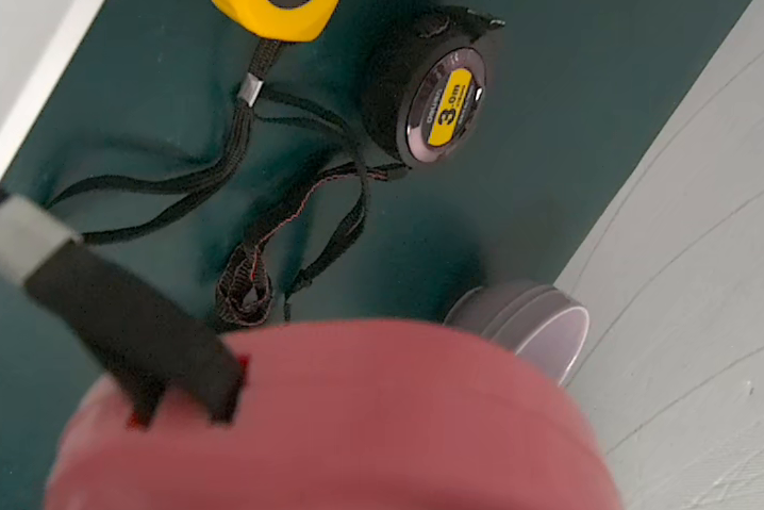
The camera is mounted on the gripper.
> the black tape measure at column 429, row 63 how wide
In m, please.
I'd put it at 0.050 metres.
> Compute the depth of the black tape measure at column 429, row 63 in camera coordinates. In m, please.
Roughly 0.284 metres.
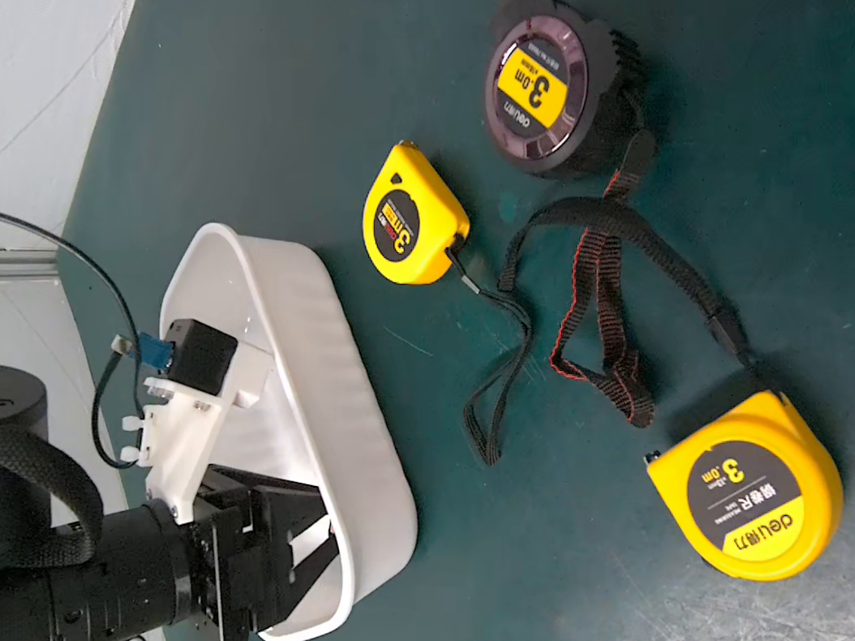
> Compute the depth of the black tape measure at column 567, row 71 in camera coordinates. In m, please.
Roughly 0.202 metres.
